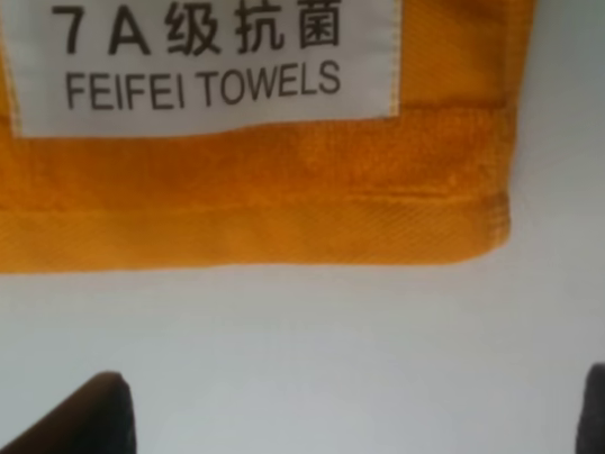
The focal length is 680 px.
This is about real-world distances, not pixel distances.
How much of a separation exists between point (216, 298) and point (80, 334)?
0.115ft

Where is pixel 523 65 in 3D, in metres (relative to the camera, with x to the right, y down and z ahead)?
(0.050, -0.036, 0.152)

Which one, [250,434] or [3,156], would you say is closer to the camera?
[3,156]

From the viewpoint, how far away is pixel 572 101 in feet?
0.53

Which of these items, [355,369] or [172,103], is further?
[355,369]

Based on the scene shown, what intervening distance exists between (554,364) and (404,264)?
54 millimetres

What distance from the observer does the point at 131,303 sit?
17.2 cm

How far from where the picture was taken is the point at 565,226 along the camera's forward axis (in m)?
0.17

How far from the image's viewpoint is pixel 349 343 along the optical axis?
0.18 metres

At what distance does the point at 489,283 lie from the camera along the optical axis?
6.80 inches

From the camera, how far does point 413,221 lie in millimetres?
156

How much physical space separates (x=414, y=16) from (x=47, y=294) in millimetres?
109

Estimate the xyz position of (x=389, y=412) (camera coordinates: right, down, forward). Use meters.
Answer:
(0.023, 0.050, 0.182)

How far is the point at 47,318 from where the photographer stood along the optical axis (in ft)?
0.56

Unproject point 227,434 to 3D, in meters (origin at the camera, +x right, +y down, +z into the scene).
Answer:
(-0.020, 0.055, 0.183)

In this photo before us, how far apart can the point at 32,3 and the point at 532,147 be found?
0.373 ft

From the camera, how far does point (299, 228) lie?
159 mm

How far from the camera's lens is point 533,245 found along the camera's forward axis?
0.17 metres

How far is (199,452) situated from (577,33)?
141 mm

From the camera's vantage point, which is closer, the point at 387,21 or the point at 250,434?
the point at 387,21

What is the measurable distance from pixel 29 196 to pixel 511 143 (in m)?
0.11
